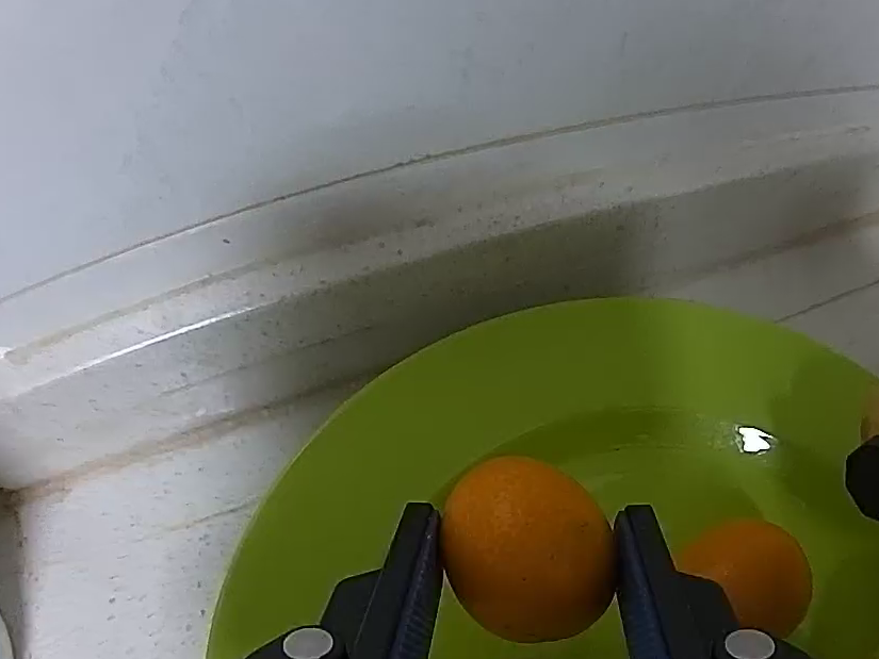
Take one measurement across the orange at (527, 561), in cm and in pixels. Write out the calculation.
Real size ≈ 3.3 cm
Edge pixels: (521, 457), (533, 641)
Size in the image = √((533 − 521)² + (641 − 457)²) = 184 px
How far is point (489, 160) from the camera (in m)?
0.170
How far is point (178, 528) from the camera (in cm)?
16.4
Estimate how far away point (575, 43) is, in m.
0.151
